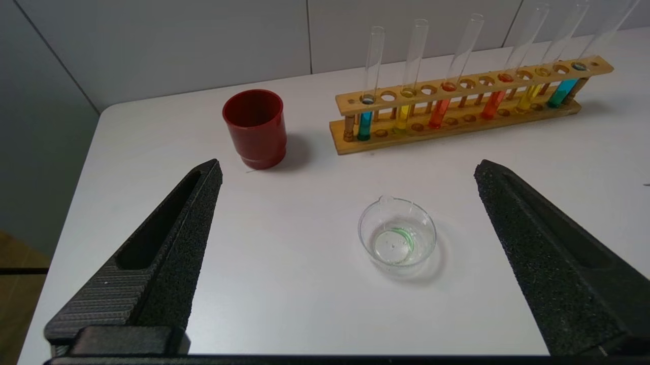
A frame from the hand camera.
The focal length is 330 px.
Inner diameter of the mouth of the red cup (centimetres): 7.2
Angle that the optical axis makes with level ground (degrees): 53
